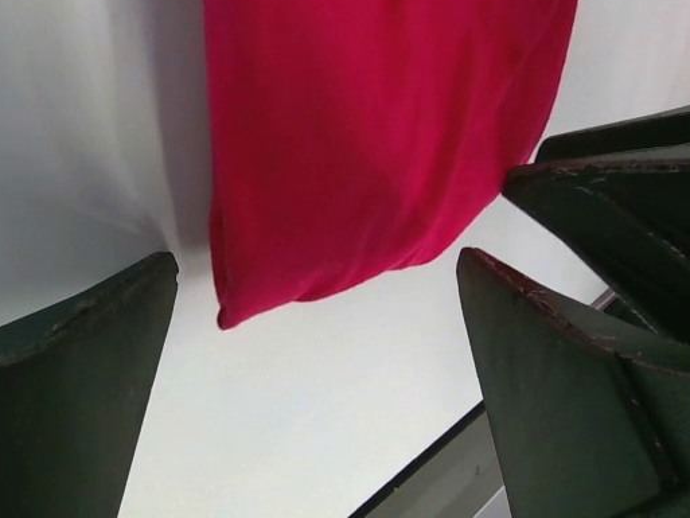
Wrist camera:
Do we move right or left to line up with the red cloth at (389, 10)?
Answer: Right.
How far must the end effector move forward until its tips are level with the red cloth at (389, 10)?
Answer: Approximately 2.0 inches.
